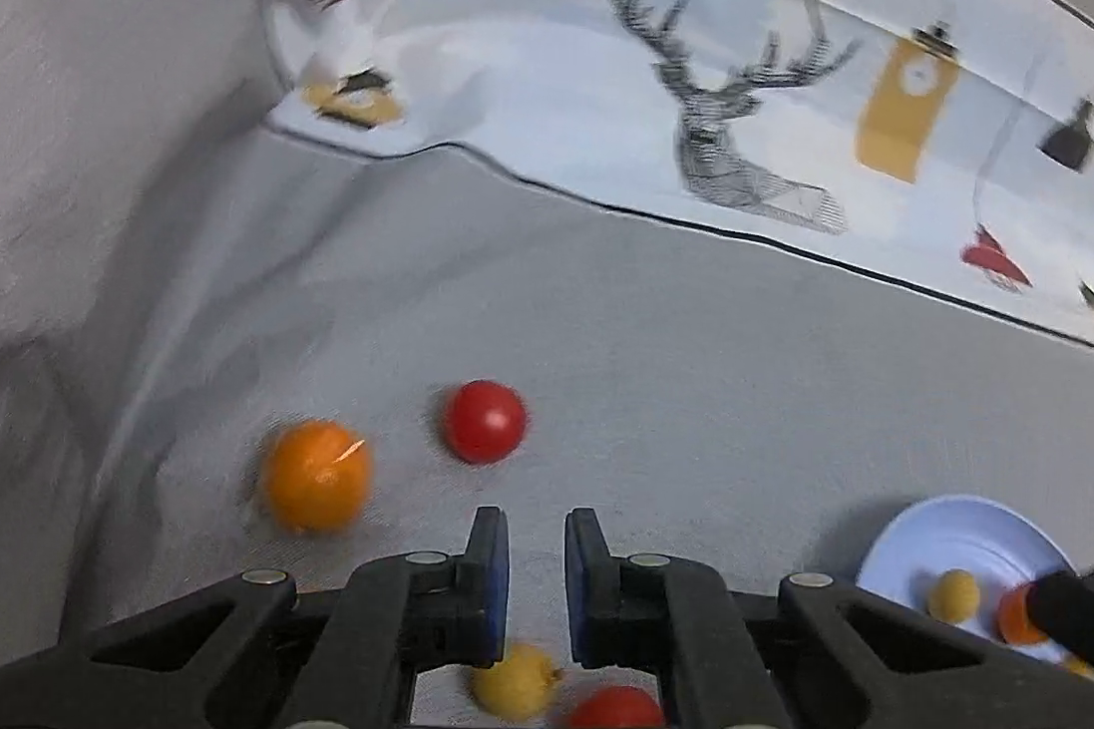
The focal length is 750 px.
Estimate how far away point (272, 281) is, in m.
0.31
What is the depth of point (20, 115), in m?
0.15
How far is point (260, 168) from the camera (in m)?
0.35
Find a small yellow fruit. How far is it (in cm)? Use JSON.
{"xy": [954, 594], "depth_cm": 29.3}
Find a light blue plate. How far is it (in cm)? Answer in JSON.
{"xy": [964, 545], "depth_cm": 32.9}
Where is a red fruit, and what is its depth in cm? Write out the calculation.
Pixel: (486, 420)
Opposite edges: (440, 423), (528, 423)
Apparent span = 528 - 440 = 88 px
Real span ~ 3.4 cm
Distance from the camera = focal length * real span / apparent span = 750 * 3.4 / 88 = 29.0 cm
